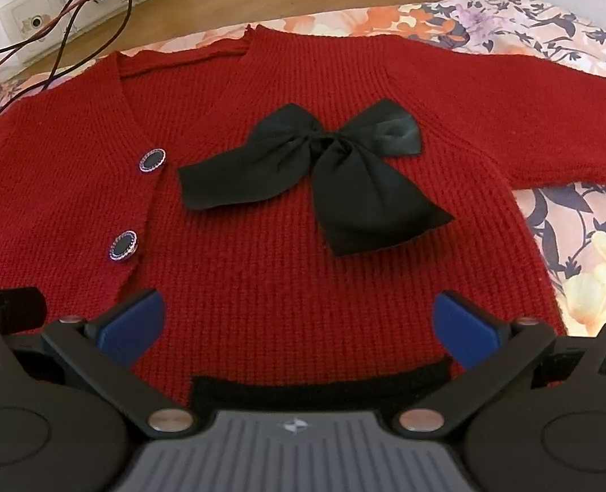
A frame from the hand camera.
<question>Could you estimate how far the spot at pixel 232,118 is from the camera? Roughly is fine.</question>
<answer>30 cm</answer>
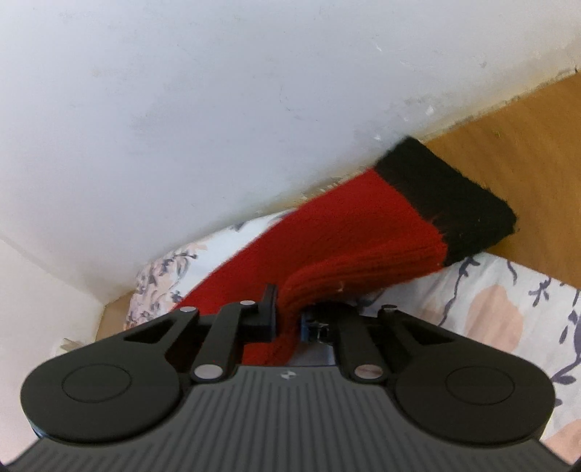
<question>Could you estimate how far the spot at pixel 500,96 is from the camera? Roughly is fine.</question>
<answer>13 cm</answer>
